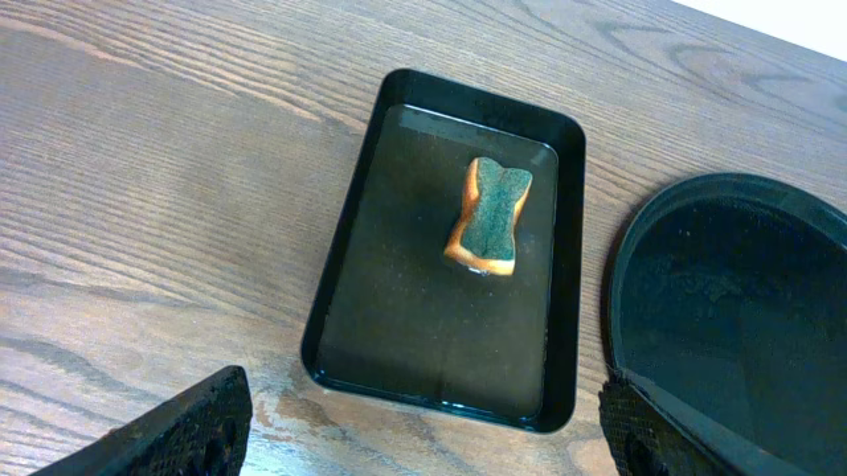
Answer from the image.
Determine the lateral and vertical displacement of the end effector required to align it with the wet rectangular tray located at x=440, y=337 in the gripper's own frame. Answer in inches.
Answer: right by 0.4 in, then down by 5.5 in
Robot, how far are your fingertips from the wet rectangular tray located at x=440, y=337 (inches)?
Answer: around 9.3 in
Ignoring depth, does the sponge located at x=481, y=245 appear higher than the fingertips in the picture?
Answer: yes
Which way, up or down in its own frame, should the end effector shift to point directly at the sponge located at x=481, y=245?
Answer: down
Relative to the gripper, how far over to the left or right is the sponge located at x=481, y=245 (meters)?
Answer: right by 0.041 m
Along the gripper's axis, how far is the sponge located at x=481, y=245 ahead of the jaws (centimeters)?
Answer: around 22.5 cm
